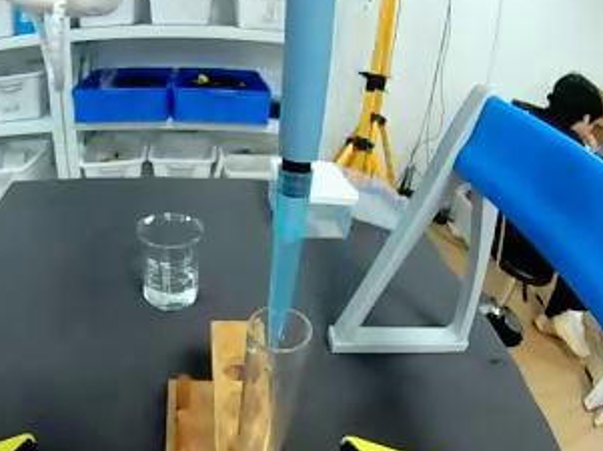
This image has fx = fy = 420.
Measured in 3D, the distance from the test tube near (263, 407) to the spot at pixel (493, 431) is 12.9 inches.
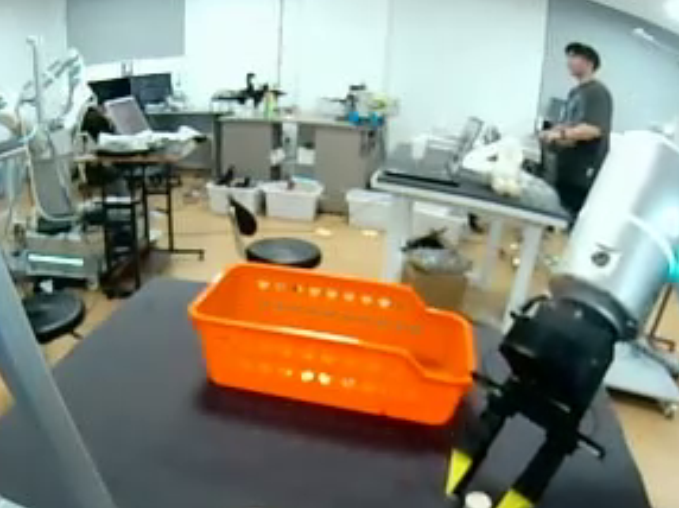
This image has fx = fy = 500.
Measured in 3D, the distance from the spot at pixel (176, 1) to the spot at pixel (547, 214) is 197.2 inches.
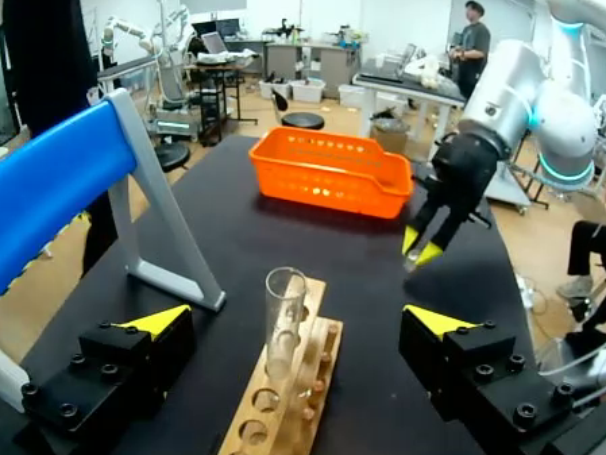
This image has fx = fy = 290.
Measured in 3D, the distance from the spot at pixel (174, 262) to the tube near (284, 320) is 12.2 inches.
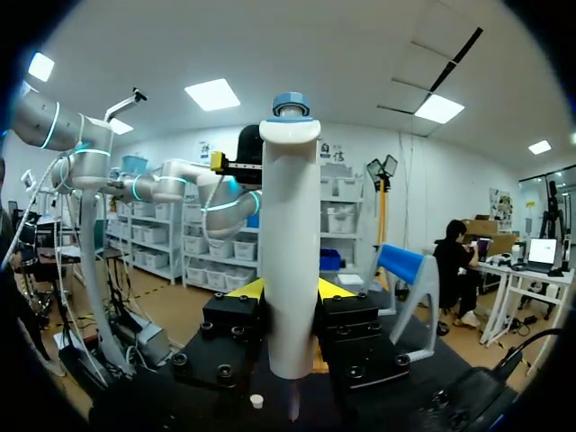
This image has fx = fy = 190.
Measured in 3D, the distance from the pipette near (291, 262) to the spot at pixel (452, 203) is 144.1 inches.
